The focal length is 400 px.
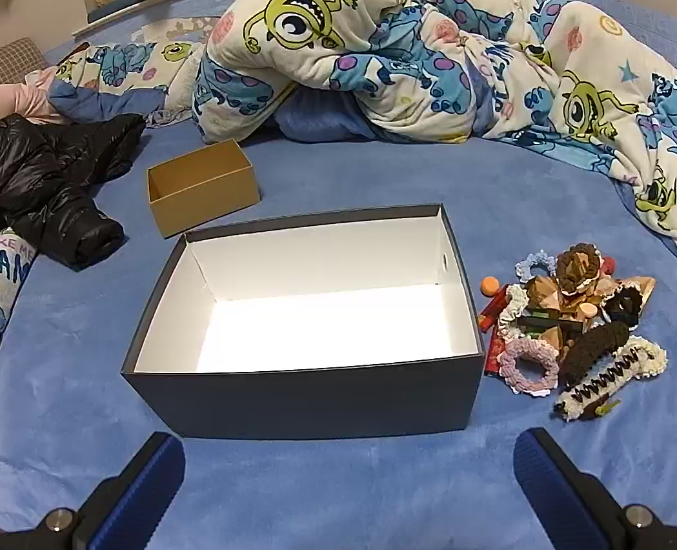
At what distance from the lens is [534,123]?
77.2cm

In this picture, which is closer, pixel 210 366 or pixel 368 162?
pixel 210 366

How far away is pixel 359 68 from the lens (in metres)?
0.717

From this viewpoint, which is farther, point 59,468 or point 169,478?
point 59,468

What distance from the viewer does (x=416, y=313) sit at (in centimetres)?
46.8

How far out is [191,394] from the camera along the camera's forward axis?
0.314 m

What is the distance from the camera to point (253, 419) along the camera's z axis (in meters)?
0.339

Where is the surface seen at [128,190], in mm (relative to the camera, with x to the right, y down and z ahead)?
(-518, -221, 873)

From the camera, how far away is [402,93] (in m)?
0.753

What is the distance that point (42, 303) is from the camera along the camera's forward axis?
59.3 cm

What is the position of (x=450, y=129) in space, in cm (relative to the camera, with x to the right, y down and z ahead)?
(23.8, -32.0, 79.9)

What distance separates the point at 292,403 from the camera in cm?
31.7

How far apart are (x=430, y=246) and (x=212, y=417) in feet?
0.999

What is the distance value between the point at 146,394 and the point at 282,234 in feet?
0.762

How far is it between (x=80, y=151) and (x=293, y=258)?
2.926 feet

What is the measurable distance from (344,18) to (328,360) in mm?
646

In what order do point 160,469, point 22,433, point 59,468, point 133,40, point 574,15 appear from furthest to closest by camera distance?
point 133,40 > point 574,15 > point 22,433 > point 59,468 > point 160,469

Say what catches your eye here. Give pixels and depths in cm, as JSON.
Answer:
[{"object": "bed", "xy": [335, 505], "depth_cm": 31.7}]
